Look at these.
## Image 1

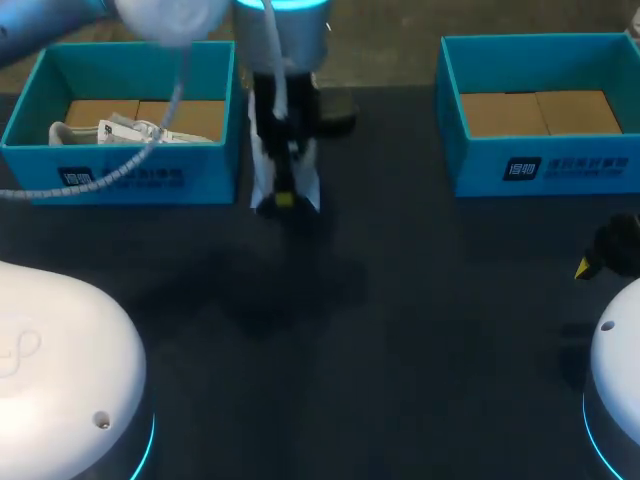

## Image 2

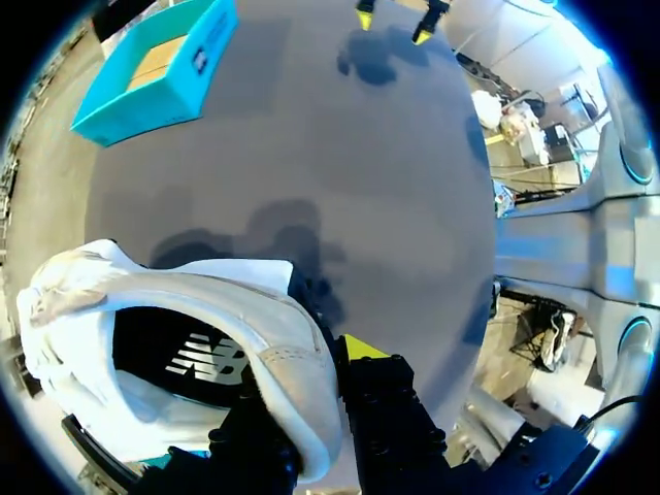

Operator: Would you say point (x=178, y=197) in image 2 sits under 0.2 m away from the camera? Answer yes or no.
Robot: No.
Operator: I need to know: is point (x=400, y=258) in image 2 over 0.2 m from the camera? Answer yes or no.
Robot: Yes.
